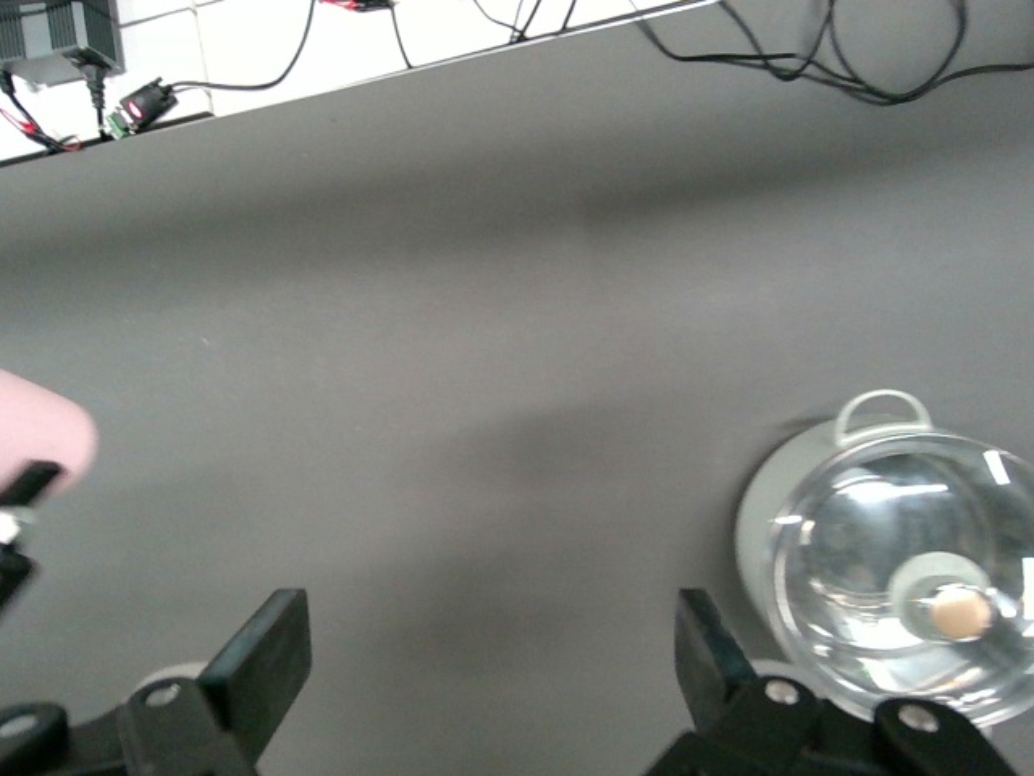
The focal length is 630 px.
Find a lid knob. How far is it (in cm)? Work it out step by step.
Pixel: (963, 611)
Edges: (961, 586), (961, 641)
Apparent size = 641 - 586 = 55 px
Actual size ~ 3.7 cm
Distance = focal length * actual size / apparent size = 630 * 3.7 / 55 = 42.4 cm
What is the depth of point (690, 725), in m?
0.658
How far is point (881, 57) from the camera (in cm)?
59.9
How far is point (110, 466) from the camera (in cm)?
74.9
